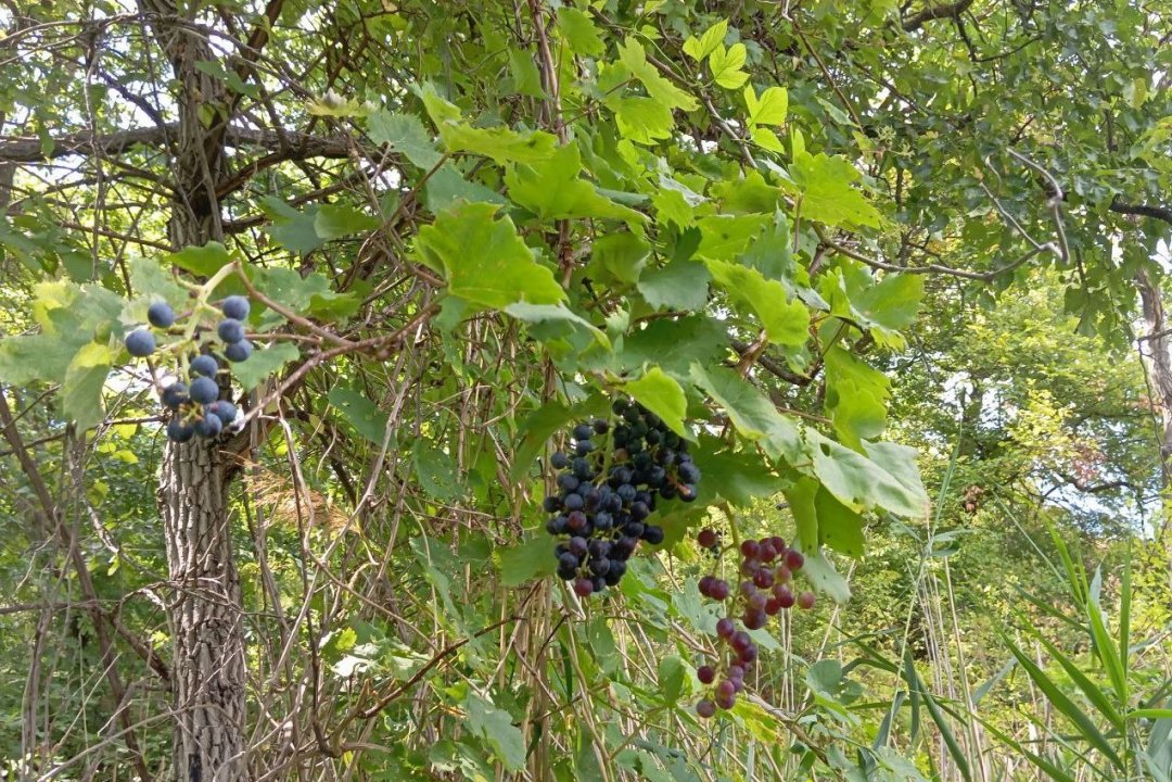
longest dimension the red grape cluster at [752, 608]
Around 13.7cm long.
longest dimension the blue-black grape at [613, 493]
Around 12.7cm long.
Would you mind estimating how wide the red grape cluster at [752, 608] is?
Around 8.0cm, I'd say.
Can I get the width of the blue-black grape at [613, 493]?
I'd say 8.6cm.
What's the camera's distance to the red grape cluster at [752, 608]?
88.5cm.
